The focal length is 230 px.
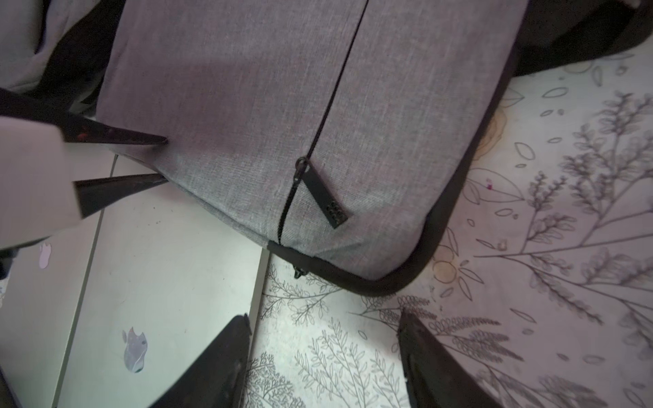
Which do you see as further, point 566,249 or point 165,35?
point 165,35

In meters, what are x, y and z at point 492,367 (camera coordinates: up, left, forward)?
(-0.070, -0.076, 0.102)

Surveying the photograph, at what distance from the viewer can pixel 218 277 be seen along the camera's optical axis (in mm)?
170

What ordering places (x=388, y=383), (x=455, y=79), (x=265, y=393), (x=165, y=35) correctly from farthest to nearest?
(x=165, y=35) > (x=265, y=393) > (x=388, y=383) > (x=455, y=79)

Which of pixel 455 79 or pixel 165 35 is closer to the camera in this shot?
pixel 455 79

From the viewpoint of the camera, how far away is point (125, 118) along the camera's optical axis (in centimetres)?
18.8

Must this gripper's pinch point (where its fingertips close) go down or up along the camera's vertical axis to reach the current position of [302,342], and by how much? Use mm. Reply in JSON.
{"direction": "down", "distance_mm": 31}

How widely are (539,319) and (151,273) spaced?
26.6cm

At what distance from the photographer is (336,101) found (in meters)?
0.113

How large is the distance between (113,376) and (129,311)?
2.15 inches

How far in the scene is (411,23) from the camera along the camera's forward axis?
102 mm

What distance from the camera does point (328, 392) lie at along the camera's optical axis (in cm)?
13.1

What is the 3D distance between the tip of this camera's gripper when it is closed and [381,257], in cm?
3.7

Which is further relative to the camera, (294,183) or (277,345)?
(277,345)

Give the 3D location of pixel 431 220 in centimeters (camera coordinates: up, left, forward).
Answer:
(-0.8, -4.5, 9.5)

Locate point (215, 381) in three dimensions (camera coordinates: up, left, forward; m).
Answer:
(-0.050, 0.032, 0.068)

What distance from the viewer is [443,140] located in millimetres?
95

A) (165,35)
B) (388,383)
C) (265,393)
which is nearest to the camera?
(388,383)

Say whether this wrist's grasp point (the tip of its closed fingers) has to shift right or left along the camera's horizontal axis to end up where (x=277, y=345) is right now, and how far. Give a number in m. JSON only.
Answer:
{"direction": "left", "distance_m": 0.030}

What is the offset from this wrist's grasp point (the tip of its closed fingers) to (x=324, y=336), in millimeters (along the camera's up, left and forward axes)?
(-25, 0, 41)

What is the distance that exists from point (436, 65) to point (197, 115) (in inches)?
5.47

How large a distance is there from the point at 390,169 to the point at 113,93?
0.248m

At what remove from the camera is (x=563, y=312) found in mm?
95

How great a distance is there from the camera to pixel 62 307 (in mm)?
254

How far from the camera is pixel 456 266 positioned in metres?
0.113

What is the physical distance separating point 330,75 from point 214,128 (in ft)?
0.252

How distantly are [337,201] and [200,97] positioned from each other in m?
0.115
